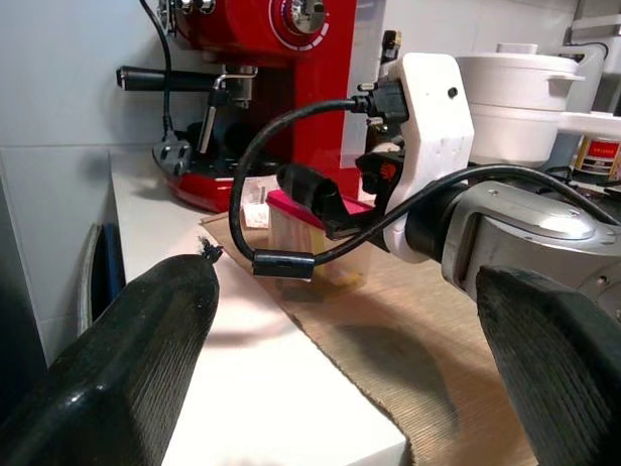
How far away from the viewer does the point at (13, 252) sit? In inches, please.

20.6

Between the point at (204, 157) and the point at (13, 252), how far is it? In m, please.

0.273

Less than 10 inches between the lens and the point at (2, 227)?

No.

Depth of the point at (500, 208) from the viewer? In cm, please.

18.5

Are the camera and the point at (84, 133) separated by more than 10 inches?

Yes.

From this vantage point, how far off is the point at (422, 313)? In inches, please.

11.4

